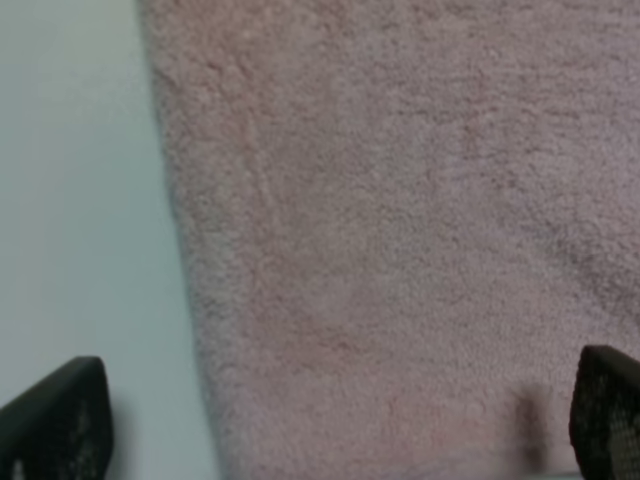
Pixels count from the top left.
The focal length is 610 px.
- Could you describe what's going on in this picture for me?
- The camera looks down closely at a soft, fuzzy, pinkish cloth lying on a smooth, pale surface. Two dark gripper fingers poke in at the lower left and lower right corners. The image is a little blurry, and no other objects stand out.
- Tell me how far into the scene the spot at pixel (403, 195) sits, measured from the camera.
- 14.1 cm.
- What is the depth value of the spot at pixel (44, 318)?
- 14.4 cm.
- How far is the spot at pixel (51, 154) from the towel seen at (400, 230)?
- 8.3 cm.
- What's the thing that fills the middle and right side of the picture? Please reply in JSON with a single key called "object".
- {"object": "fuzzy pinkish cloth, like a towel"}
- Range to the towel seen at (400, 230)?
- 14.1 cm.
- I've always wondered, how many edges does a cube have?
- Twelve edges
